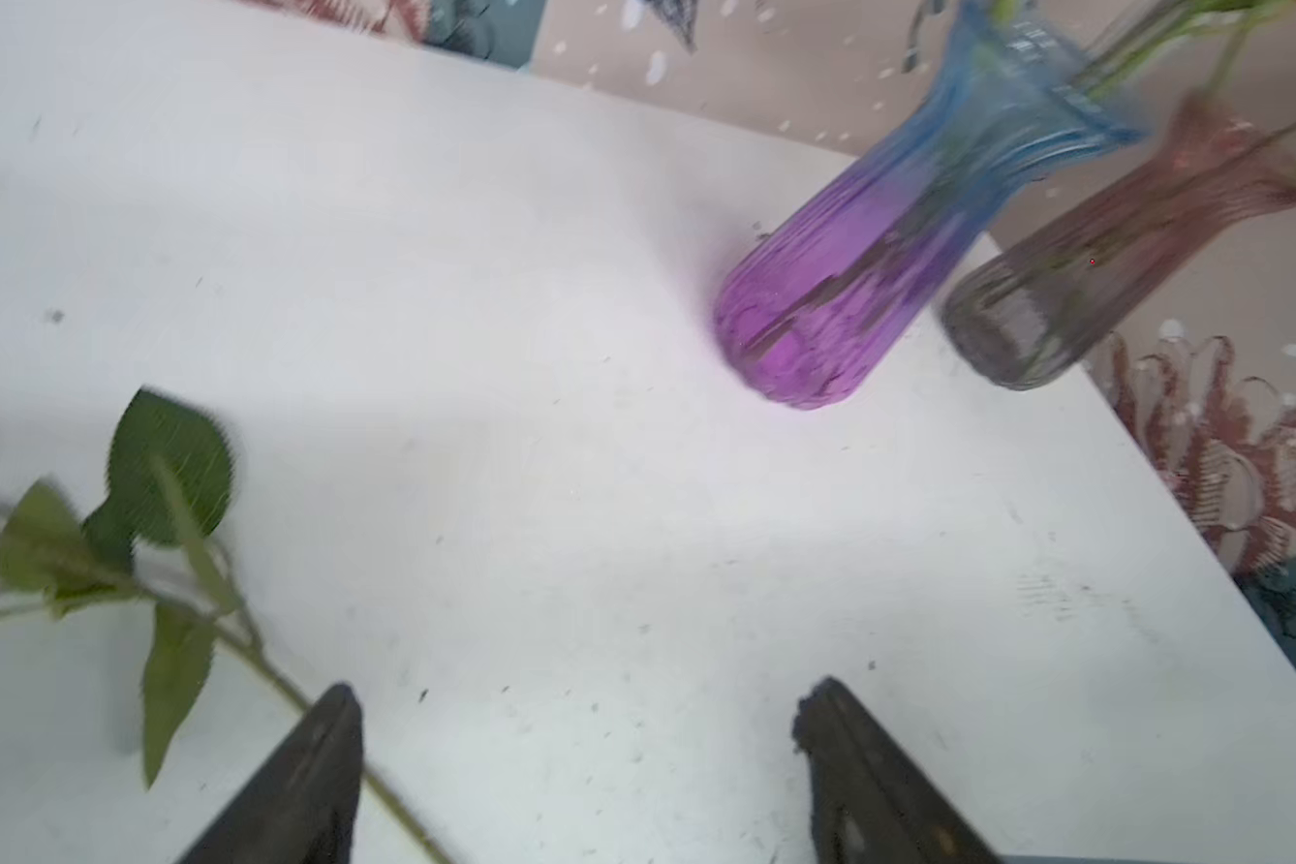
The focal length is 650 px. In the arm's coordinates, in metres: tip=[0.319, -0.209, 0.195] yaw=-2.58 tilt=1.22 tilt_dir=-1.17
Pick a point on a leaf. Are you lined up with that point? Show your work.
Leaf: pixel (179, 661)
Where the gripper would land if lowered straight down: (361, 855)
Offset right in the image ~ -0.072 m
Offset up in the image ~ 0.047 m
Image right, in the arm's axes = (cos(yaw), sin(yaw)) = (cos(-2.58), sin(-2.58)) = (-0.846, -0.533)
Image up, in the arm's axes = (-sin(yaw), cos(yaw)) = (0.533, -0.846)
Move = offset right * image right + offset up * image up = -0.072 * (-0.846, -0.533) + 0.047 * (0.533, -0.846) = (0.086, -0.001) m
New position = tip + move = (0.319, -0.209) + (0.086, -0.001) = (0.405, -0.210) m
Distance to move = sqrt(0.086**2 + (-0.001)**2) = 0.086 m
Lined up (within 0.02 m)? 0.086 >= 0.02, so no
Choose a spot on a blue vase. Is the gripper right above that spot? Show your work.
Blue vase: pixel (818, 301)
Where the gripper would land if lowered straight down: (361, 855)
Offset right in the image ~ 0.192 m
Offset up in the image ~ 0.234 m
Image right, in the arm's axes = (cos(yaw), sin(yaw)) = (cos(-2.58), sin(-2.58)) = (-0.846, -0.533)
Image up, in the arm's axes = (-sin(yaw), cos(yaw)) = (0.533, -0.846)
Move = offset right * image right + offset up * image up = 0.192 * (-0.846, -0.533) + 0.234 * (0.533, -0.846) = (-0.038, -0.300) m
New position = tip + move = (0.319, -0.209) + (-0.038, -0.300) = (0.281, -0.509) m
Distance to move = sqrt((-0.038)**2 + (-0.300)**2) = 0.302 m
Lined up (within 0.02 m)? 0.302 >= 0.02, so no
